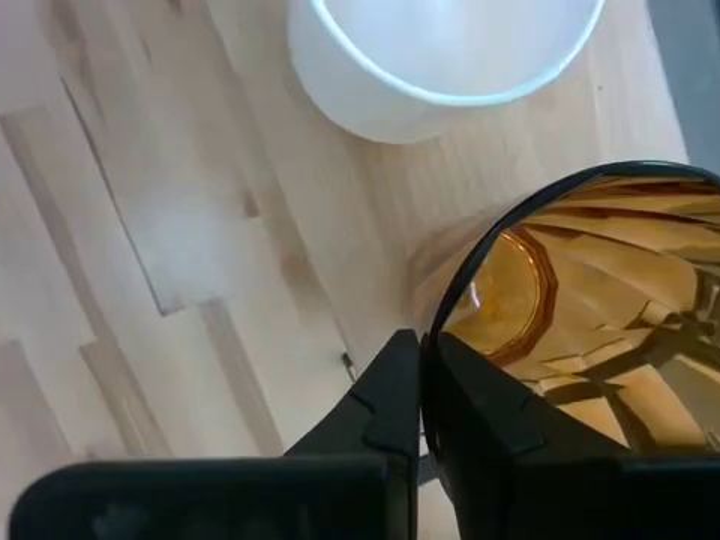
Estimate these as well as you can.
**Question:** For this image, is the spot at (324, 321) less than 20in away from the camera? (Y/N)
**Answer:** Y

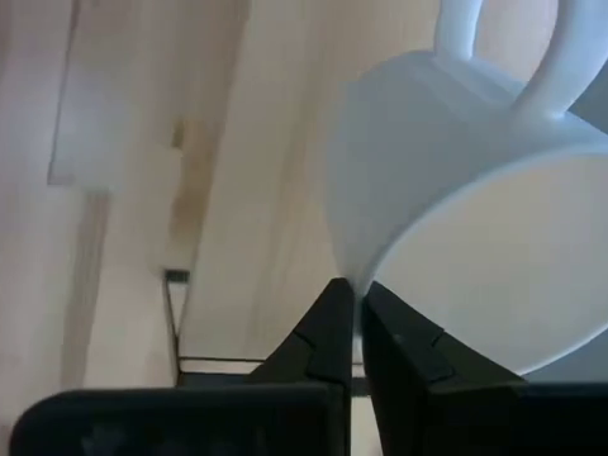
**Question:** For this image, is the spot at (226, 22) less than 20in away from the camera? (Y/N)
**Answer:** Y

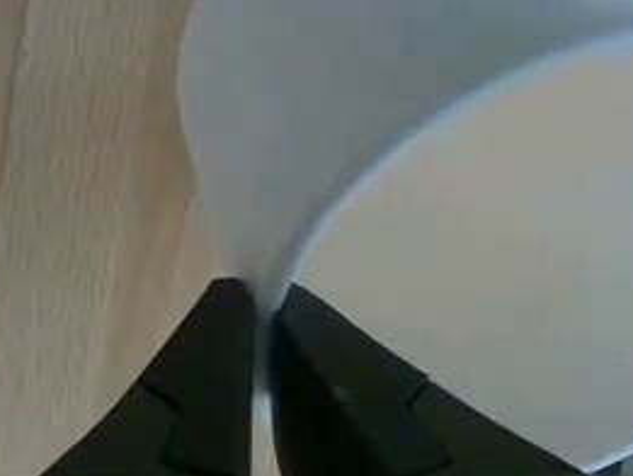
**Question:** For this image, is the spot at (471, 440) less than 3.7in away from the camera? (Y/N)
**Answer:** Y

